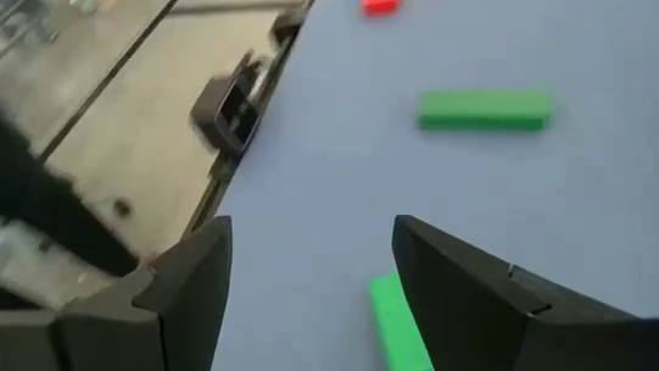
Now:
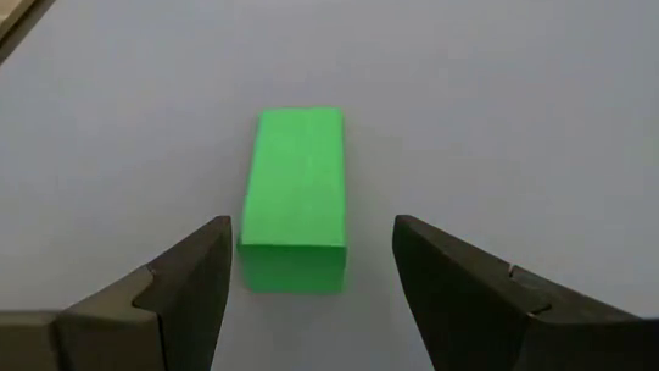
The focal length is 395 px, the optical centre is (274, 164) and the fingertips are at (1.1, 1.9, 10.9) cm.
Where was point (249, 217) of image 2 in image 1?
[390, 359]
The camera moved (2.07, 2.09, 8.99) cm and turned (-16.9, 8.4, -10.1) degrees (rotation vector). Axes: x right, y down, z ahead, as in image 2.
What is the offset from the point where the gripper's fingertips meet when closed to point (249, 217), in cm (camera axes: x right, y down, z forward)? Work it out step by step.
Same point in image 1: (390, 359)
Lens distortion: small
Corrected for the turn = (390, 359) rotated by (16.9, -8.4, 10.1) degrees = (299, 237)
Parallax in x = 299 − 249 = 50 px
Pixels from centre = 299 − 274 = 25 px
Depth = (focal length × move right − pixels from centre × move ahead) ÷ parallax = (395 × 2.07 − 25 × 8.99) ÷ 50 = (817.65 − 224.75) ÷ 50 = 592.9 ÷ 50 = 11.9 cm
Right of the camera = (x − centre x) × depth ÷ focal length = (249 − 274) × 11.9 ÷ 395 = -0.8 cm
Down from the camera = (y − centre y) × depth ÷ focal length = (217 − 164) × 11.9 ÷ 395 = 1.6 cm
From the fingertips = (right, down, depth) − fingertips = (-0.8, 1.6, 11.9) − (1.1, 1.9, 10.9) = (-1.9, -0.3, 1.0) cm
Between the fingers? maybe
